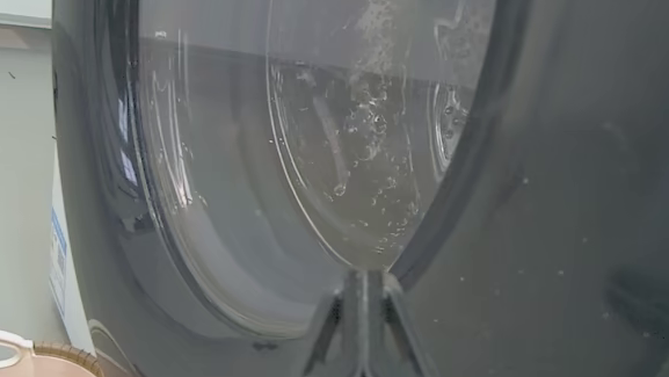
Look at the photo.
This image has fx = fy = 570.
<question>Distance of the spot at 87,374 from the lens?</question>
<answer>The camera is separated from the spot at 87,374 by 0.400 m.</answer>
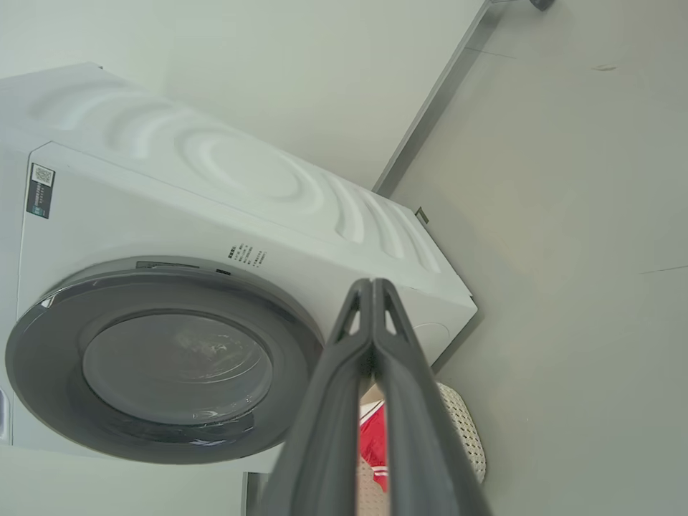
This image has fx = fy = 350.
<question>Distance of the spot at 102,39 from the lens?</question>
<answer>The camera is separated from the spot at 102,39 by 0.785 m.</answer>
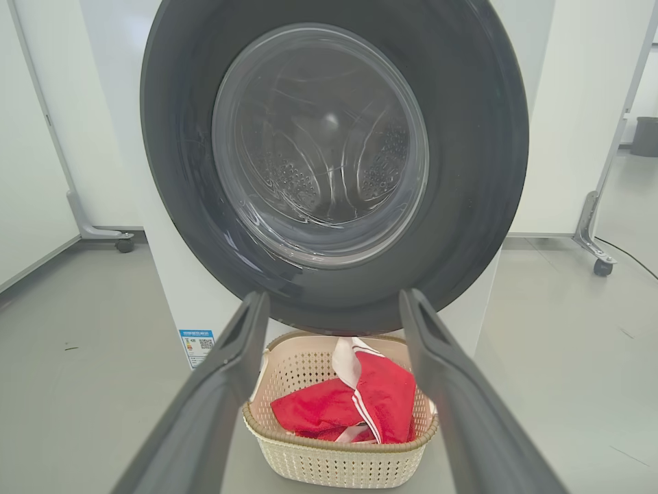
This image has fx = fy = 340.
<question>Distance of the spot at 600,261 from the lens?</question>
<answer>The camera is separated from the spot at 600,261 by 0.878 m.</answer>
